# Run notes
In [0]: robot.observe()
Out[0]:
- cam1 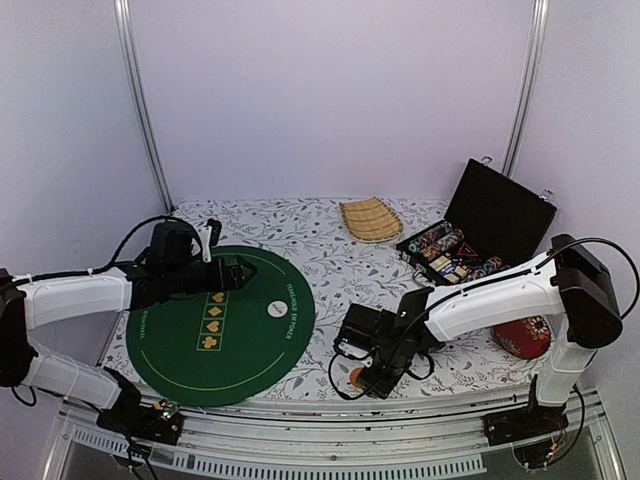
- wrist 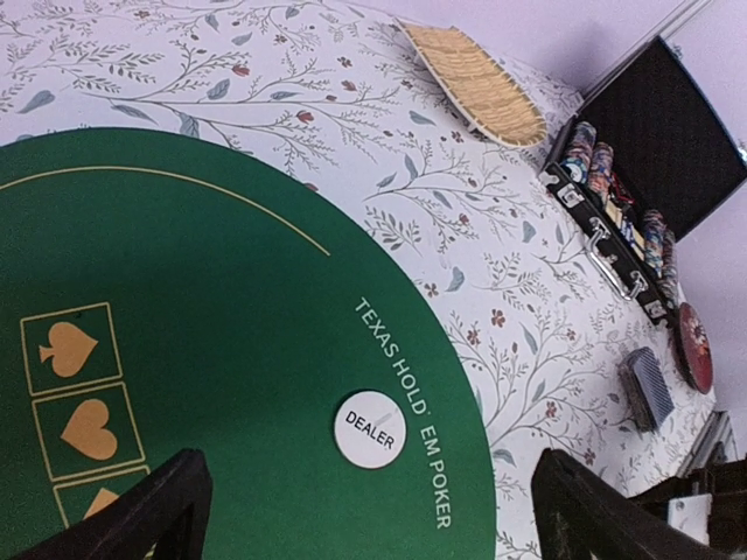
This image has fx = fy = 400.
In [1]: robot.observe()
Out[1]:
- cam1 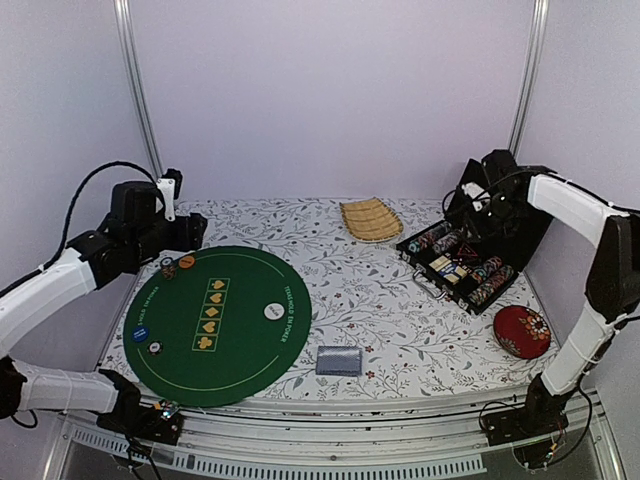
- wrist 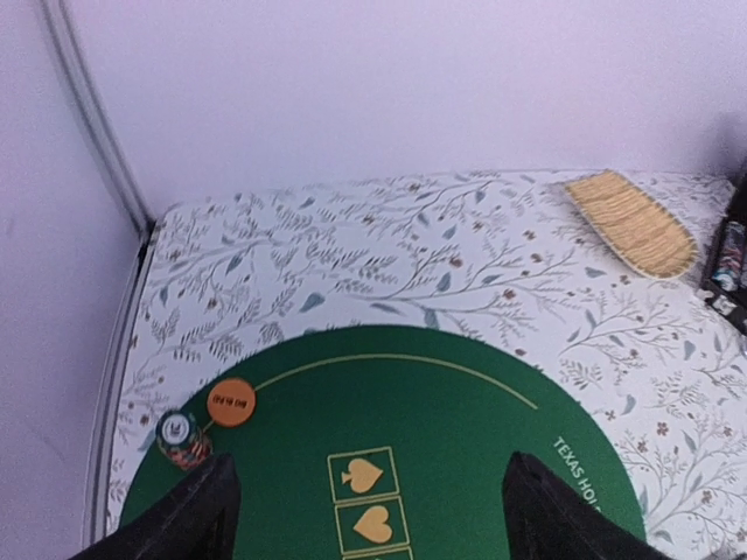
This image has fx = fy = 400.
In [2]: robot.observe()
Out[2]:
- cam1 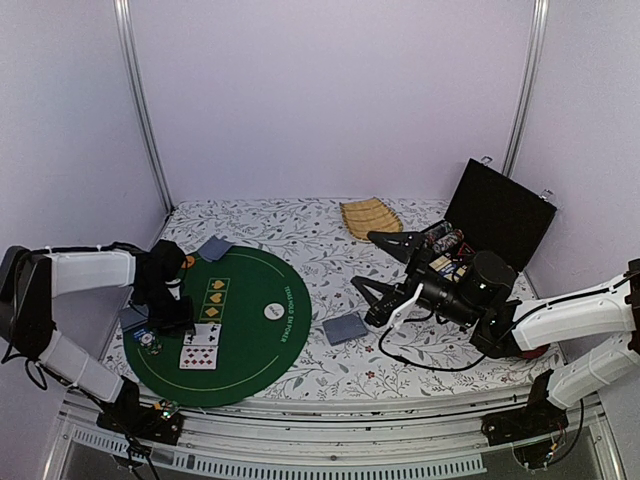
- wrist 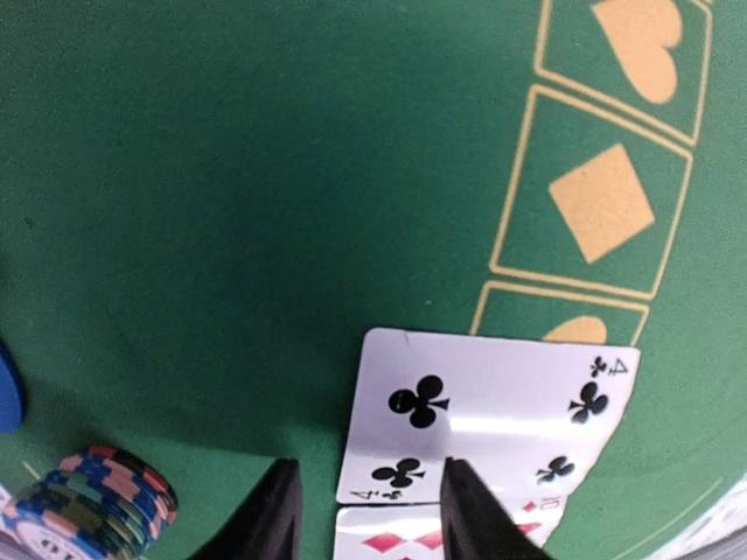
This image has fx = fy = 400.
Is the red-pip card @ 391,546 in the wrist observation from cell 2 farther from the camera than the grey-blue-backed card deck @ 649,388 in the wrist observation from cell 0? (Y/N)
N
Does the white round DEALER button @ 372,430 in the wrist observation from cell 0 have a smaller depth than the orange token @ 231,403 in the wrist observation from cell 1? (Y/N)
Y
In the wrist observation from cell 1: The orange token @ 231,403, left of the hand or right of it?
left
